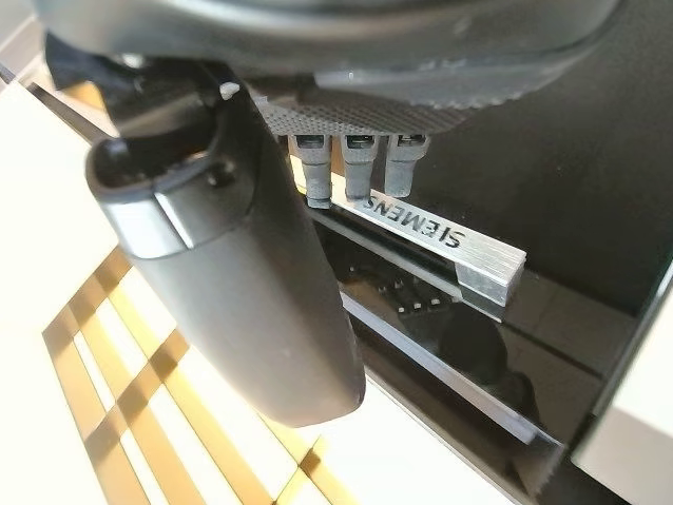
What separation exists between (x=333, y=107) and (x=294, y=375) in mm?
61

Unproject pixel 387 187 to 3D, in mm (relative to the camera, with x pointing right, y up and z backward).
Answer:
(25, 32, -159)

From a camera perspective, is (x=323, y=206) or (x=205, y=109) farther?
(x=323, y=206)

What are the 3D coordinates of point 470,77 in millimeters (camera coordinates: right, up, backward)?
(22, 29, -54)

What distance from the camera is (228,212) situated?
0.173 ft

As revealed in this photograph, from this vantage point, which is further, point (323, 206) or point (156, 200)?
point (323, 206)

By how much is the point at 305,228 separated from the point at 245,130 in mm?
23

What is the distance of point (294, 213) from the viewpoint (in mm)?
67

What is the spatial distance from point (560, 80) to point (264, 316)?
0.865 feet

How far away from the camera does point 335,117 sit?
0.236ft

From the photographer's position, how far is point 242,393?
0.083 meters

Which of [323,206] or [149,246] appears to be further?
[323,206]

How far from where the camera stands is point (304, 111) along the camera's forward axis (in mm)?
67

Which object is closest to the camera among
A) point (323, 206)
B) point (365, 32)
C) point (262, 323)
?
point (365, 32)

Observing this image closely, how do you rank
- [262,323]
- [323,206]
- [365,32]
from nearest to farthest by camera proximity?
[365,32] < [262,323] < [323,206]

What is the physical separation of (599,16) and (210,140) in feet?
0.198

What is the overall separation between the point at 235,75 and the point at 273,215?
0.076 ft

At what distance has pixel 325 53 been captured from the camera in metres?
0.047

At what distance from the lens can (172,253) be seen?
0.179 ft

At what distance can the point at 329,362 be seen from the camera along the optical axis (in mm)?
83

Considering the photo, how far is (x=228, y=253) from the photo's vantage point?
55 mm

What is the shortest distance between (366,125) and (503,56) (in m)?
0.032

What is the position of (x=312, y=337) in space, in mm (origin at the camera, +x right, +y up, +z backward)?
(-6, -20, -75)
